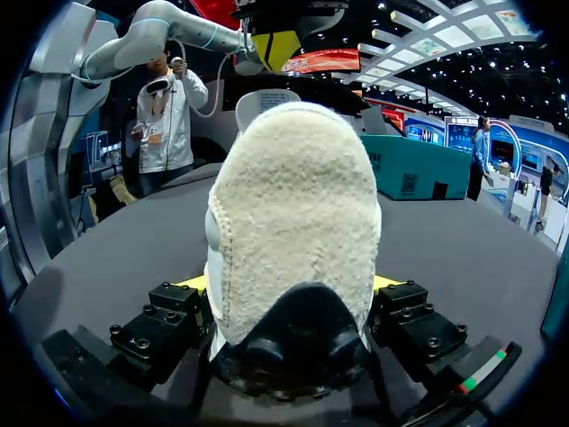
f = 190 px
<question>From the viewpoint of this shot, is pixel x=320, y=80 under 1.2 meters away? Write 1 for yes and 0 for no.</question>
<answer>0</answer>
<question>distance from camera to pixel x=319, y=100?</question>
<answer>around 2.29 meters</answer>
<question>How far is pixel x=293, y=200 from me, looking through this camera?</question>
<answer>around 0.06 meters</answer>
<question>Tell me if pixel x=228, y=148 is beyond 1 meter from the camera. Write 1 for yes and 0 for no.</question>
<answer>1</answer>
